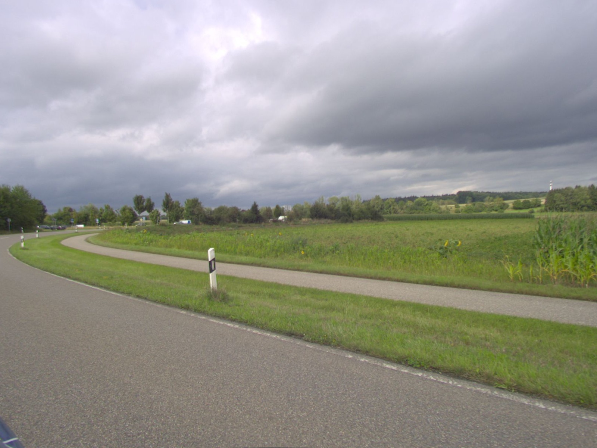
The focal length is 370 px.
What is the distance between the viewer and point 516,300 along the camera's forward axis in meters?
8.32

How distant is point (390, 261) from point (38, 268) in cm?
1399

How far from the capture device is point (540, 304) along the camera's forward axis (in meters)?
7.76

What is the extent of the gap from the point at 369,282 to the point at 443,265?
238 cm

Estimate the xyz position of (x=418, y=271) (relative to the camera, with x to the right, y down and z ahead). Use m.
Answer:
(3.81, 1.48, 12.12)

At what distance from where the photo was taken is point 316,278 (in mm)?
11993

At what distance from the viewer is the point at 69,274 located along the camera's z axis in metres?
12.6

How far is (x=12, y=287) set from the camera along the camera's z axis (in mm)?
10081

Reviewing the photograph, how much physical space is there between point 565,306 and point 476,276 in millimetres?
3147

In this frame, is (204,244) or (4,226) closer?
(204,244)

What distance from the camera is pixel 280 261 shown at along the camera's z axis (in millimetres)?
16386

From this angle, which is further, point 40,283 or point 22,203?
point 22,203

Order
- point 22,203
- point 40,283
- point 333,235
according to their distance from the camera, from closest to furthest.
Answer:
point 40,283
point 333,235
point 22,203

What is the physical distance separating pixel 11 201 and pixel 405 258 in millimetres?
80499

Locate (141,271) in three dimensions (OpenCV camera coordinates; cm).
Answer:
(-599, 175, 1389)

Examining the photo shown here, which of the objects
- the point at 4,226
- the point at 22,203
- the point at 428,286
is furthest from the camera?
the point at 22,203

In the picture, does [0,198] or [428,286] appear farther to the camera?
[0,198]

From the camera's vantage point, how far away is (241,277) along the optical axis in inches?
483

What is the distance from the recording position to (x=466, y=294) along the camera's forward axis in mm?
8897

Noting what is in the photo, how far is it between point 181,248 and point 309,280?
12.1 m

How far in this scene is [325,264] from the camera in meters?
13.9

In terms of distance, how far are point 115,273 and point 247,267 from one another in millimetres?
4998

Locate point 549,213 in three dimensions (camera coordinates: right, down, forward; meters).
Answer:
(8.91, -0.37, 13.86)
